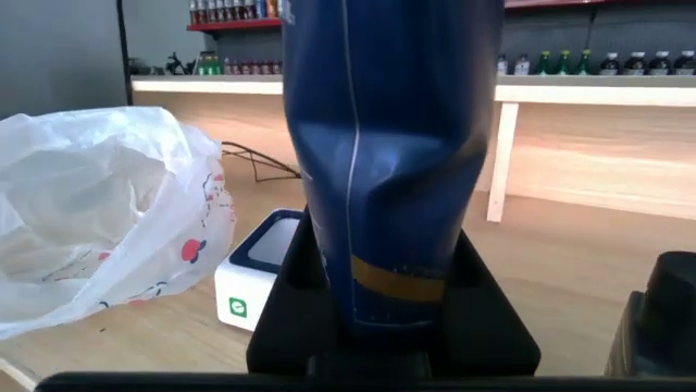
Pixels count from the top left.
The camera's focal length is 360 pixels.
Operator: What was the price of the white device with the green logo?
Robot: The photo does not show what the device cost, so I cannot tell.
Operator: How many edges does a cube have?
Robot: Twelve edges.
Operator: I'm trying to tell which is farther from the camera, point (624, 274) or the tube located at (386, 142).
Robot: point (624, 274)
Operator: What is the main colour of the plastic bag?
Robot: The plastic bag is mainly white.
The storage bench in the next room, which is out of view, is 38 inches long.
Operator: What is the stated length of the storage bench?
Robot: The storage bench is stated to be 38 inches long.
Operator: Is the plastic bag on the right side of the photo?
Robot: No, it is not.
